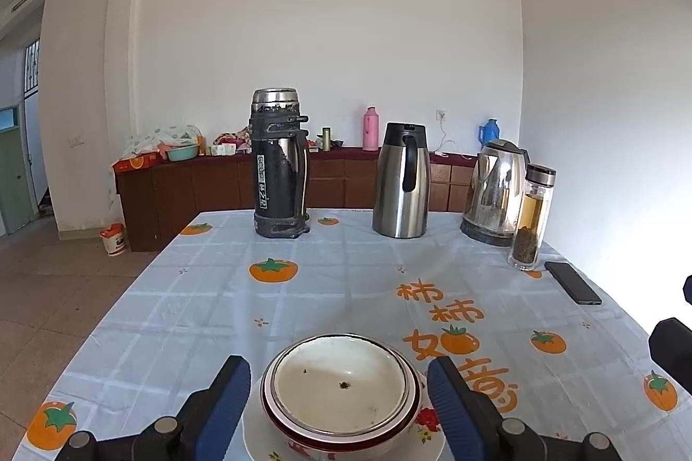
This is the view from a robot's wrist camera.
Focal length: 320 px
To guide a person at the camera from the phone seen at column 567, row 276 to the kettle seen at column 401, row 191, do I say go right or left?
Answer:
Left
Which side of the frame, right or left, would you cut away to lose the kettle while keeping the phone?
Answer:
Left
